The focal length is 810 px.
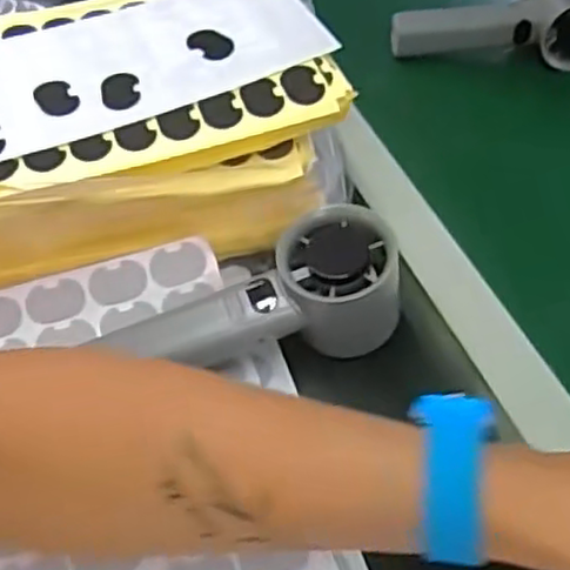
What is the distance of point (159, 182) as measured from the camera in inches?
15.32

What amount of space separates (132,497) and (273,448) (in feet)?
0.166

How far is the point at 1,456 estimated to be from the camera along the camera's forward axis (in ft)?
0.923

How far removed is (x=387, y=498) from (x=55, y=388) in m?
0.118

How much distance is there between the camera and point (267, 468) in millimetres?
276

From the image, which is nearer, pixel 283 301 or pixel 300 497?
pixel 300 497

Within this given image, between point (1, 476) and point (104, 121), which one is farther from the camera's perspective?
point (104, 121)

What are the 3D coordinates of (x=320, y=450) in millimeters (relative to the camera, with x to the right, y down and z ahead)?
(12, 55, 278)

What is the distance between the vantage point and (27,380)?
11.21 inches

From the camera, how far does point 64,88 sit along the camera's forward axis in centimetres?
41.4

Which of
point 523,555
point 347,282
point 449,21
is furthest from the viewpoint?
point 449,21

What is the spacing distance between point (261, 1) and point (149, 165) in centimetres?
13.1

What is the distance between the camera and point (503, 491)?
0.882 ft

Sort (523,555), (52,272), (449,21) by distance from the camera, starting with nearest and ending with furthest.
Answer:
(523,555) < (52,272) < (449,21)

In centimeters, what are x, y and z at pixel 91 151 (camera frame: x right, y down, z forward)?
(-9.3, -6.5, 38.5)

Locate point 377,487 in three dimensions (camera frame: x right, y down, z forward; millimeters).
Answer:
(31, 66, 274)

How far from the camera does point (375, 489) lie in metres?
0.274

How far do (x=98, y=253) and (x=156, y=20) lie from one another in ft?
0.464

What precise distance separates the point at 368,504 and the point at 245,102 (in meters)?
0.215

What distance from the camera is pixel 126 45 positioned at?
44.4 cm

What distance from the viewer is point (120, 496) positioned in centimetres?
28.1

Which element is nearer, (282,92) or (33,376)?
(33,376)

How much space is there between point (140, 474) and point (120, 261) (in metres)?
0.161
